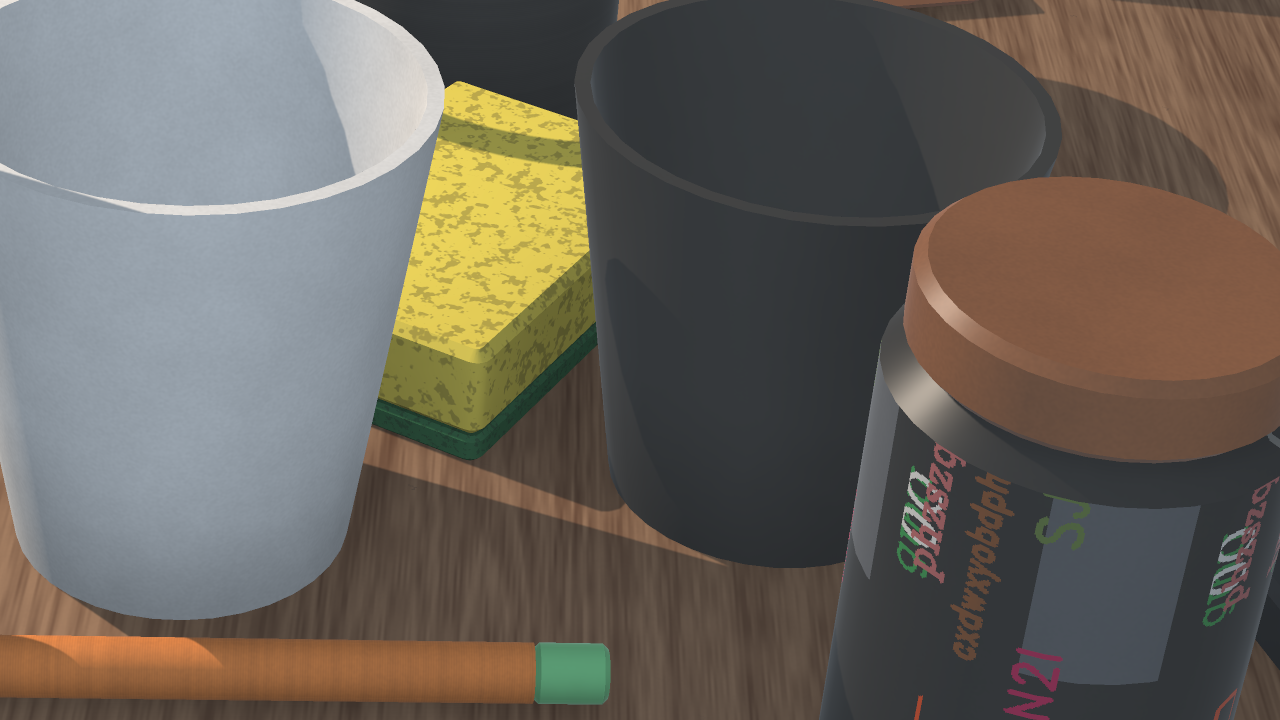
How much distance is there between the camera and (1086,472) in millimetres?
438

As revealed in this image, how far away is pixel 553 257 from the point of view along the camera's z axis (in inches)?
23.65

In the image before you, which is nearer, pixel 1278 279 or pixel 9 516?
pixel 1278 279

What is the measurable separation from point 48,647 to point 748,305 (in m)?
0.14

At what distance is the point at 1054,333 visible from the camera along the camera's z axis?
43.8 cm

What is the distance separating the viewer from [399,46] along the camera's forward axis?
20.78 inches

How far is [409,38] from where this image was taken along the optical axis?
528 mm

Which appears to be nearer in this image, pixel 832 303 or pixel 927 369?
pixel 927 369

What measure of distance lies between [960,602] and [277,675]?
0.418ft

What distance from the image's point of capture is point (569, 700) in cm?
51.9

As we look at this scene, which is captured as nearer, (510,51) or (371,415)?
(371,415)

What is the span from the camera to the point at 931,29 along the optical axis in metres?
0.57

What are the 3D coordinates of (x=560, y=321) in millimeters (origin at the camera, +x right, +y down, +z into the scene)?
(-16, -8, 597)

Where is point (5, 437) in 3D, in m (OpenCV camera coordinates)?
(-0.114, 0.014, 0.524)

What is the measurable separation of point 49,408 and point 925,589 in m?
0.16

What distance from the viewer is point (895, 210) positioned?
0.59 metres

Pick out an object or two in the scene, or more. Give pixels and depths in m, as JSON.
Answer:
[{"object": "jar", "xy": [1066, 465], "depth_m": 0.438}]

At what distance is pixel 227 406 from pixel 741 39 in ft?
0.46
